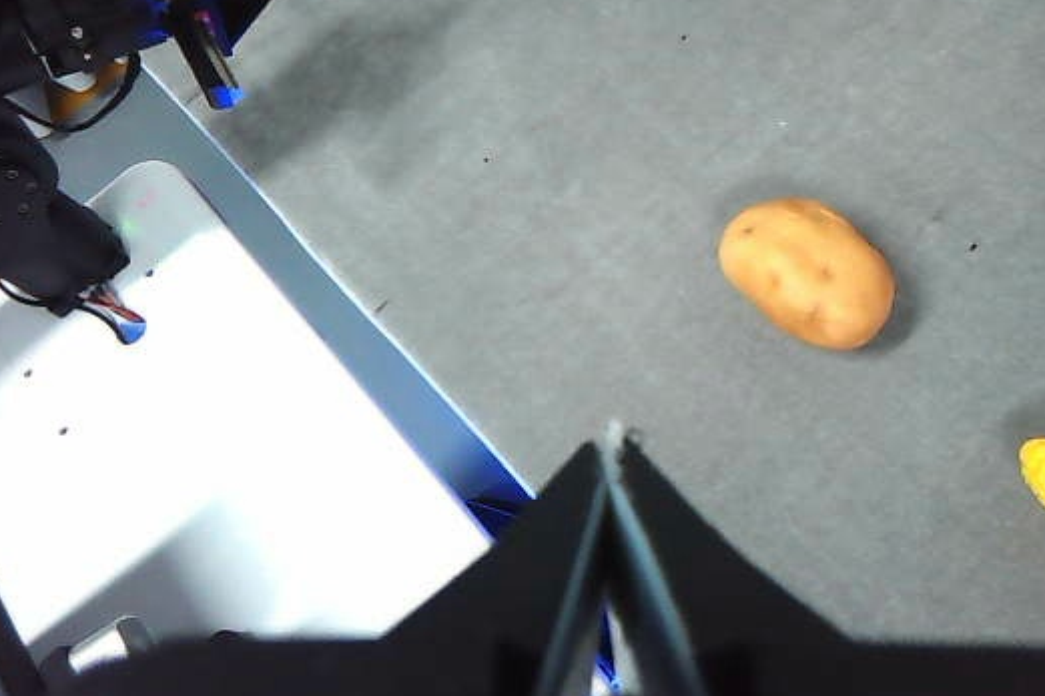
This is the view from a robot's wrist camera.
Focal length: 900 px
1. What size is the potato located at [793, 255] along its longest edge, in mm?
88
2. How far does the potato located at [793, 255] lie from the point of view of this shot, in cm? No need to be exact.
43
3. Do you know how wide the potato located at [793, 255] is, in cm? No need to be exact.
6
